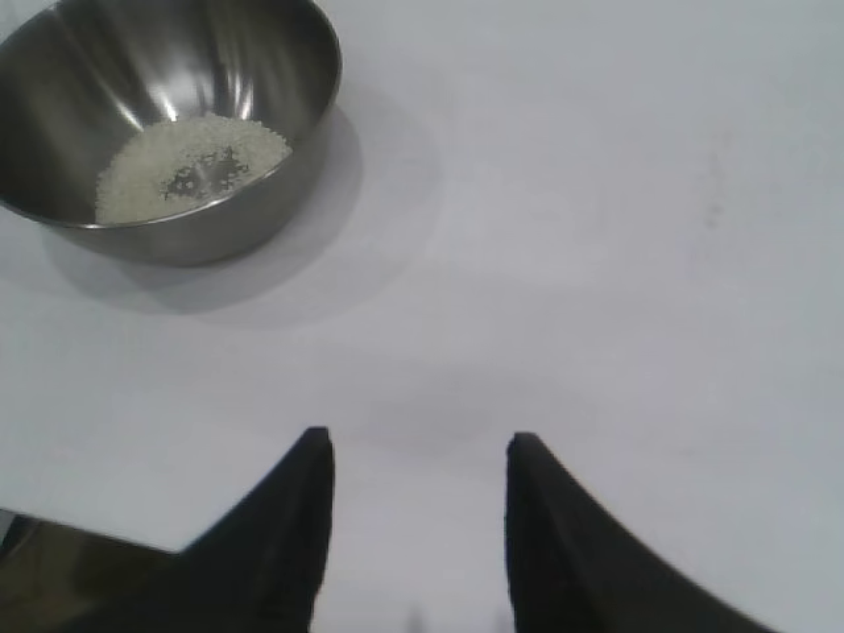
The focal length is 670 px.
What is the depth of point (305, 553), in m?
0.097
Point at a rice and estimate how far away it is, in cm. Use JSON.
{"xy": [186, 164], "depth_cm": 43.7}
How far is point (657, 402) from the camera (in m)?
0.341
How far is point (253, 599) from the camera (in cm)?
7.0
